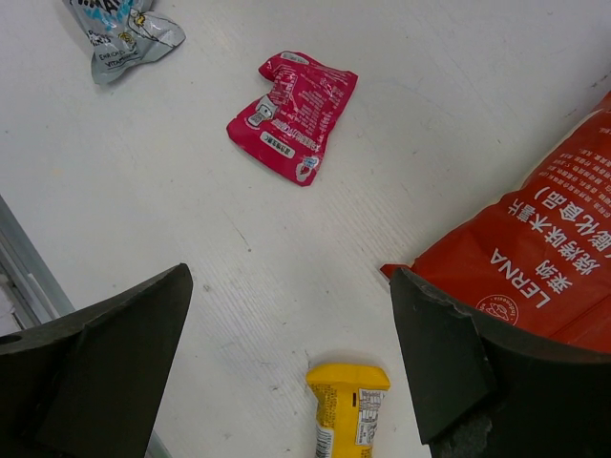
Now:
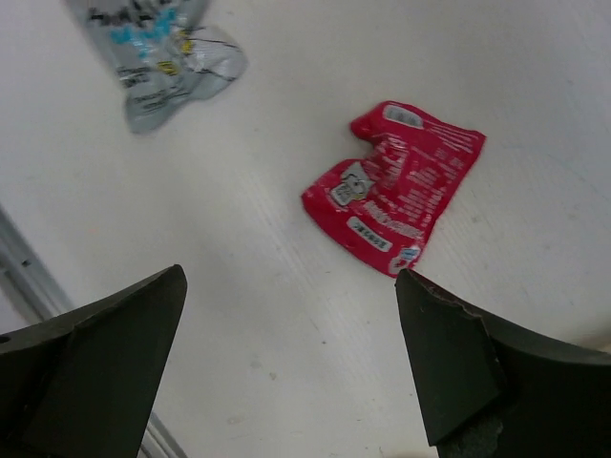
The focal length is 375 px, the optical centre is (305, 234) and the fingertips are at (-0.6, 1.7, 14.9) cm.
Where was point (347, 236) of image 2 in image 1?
[261, 150]
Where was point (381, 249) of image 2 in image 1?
[287, 156]
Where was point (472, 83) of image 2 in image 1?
[342, 41]
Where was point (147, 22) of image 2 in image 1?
[113, 10]
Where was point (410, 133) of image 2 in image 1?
[300, 67]
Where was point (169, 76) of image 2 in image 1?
[127, 43]
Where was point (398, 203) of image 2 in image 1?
[294, 113]
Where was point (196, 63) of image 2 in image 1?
[147, 31]
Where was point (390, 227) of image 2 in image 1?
[291, 135]
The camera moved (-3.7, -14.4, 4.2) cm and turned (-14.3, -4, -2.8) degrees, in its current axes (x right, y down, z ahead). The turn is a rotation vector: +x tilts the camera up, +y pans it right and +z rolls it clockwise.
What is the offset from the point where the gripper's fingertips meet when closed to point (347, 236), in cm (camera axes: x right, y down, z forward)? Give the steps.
Match in image 1: (261, 150)
Lens distortion: small
Without the rotation = (261, 150) rotated by (14.3, 4, 2.8) degrees = (292, 43)
Parallax in y = 43 - 236 = -193 px
Pixels from centre = 43 - 234 = -191 px
Depth = (focal length * move down - pixels from centre * move ahead) / parallax = (375 * (-14.4) - (-191) * 4.2) / (-193) = (-5400 - (-802.2)) / (-193) = -4597.8 / (-193) = 23.8 cm
Right of the camera = (x - centre x) * depth / focal length = (347 - 305) * 23.8 / 375 = 2.7 cm
Down from the camera = (y - centre y) * depth / focal length = (236 - 234) * 23.8 / 375 = 0.1 cm
From the fingertips = (right, down, depth) - fingertips = (2.7, 0.1, 23.8) - (-0.6, 1.7, 14.9) = (3.3, -1.6, 8.9) cm
Would the fingertips close on that exact spot? no
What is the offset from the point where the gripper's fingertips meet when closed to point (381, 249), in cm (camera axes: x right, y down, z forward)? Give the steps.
Match in image 1: (287, 156)
Lens distortion: small
Without the rotation = (287, 156) rotated by (14.3, 4, 2.8) degrees = (319, 51)
Parallax in y = 51 - 249 = -198 px
Pixels from centre = 51 - 234 = -183 px
Depth = (focal length * move down - pixels from centre * move ahead) / parallax = (375 * (-14.4) - (-183) * 4.2) / (-198) = (-5400 - (-768.6)) / (-198) = -4631.4 / (-198) = 23.4 cm
Right of the camera = (x - centre x) * depth / focal length = (381 - 305) * 23.4 / 375 = 4.7 cm
Down from the camera = (y - centre y) * depth / focal length = (249 - 234) * 23.4 / 375 = 0.9 cm
From the fingertips = (right, down, depth) - fingertips = (4.7, 0.9, 23.4) - (-0.6, 1.7, 14.9) = (5.3, -0.8, 8.5) cm
Would the fingertips close on that exact spot? no
